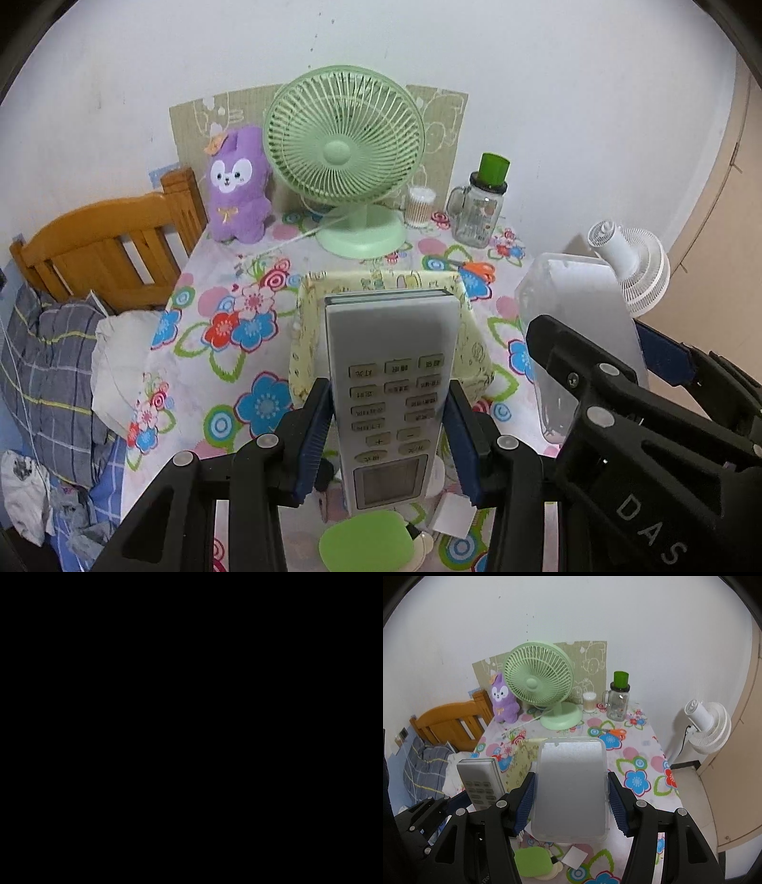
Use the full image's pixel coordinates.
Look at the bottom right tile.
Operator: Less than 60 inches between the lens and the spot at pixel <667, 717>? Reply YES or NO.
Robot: YES
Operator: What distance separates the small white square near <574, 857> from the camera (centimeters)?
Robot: 22.8 centimeters.
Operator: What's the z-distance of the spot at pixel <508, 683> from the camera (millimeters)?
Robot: 411 millimeters, roughly.
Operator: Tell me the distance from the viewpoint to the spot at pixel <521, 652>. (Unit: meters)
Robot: I'd say 0.317 meters.
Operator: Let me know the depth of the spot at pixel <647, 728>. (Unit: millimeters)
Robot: The spot at pixel <647, 728> sits about 508 millimeters away.
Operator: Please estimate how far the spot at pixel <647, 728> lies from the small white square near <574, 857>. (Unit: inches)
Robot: About 19.4 inches, straight-line.
